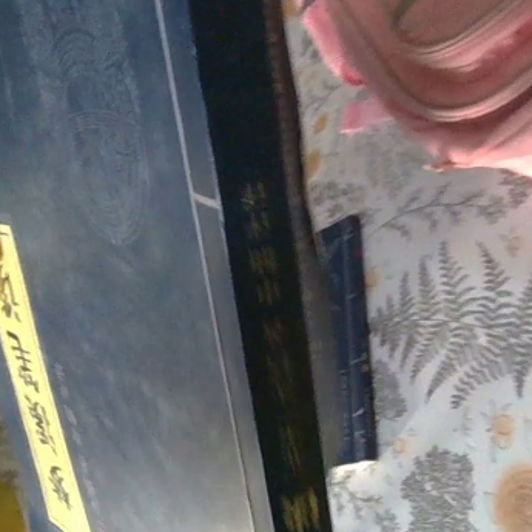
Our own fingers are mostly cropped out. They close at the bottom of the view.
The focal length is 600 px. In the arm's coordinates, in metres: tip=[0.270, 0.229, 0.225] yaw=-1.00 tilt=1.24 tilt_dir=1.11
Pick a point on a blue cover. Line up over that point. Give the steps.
Blue cover: at (94, 218)
Where the gripper would land: (306, 506)
Gap right in the image ≈ 0.007 m (as if seen from straight overhead; perspective puts the point's pixel left of the landing spot)
Gap up in the image ≈ 0.035 m
Image right, in the arm's axes = (cos(yaw), sin(yaw)) = (cos(-1.00), sin(-1.00)) = (0.540, -0.841)
Image up, in the arm's axes = (-sin(yaw), cos(yaw)) = (0.841, 0.540)
Move = gap right × image right + gap up × image up = 0.007 × (0.540, -0.841) + 0.035 × (0.841, 0.540) = (0.033, 0.013) m
New position = tip + move = (0.270, 0.229) + (0.033, 0.013) = (0.303, 0.242) m
Length of the move = √(0.033² + 0.013²) = 0.035 m
Lined up to begin with (within 0.02 m)? 0.035 ≥ 0.02, so no
